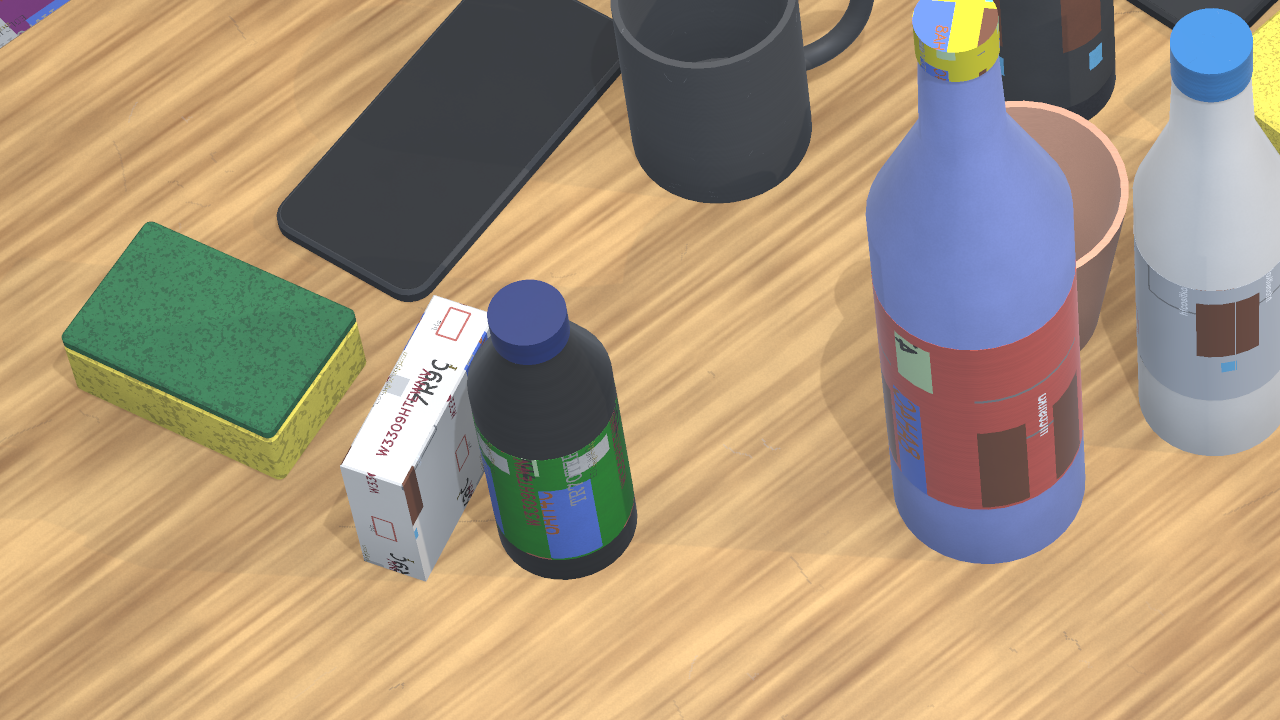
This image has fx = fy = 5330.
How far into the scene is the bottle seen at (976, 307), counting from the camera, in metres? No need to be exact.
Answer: approx. 1.9 meters
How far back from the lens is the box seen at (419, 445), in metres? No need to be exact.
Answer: approx. 2.1 meters
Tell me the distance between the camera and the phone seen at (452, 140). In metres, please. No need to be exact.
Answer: approx. 2.2 meters
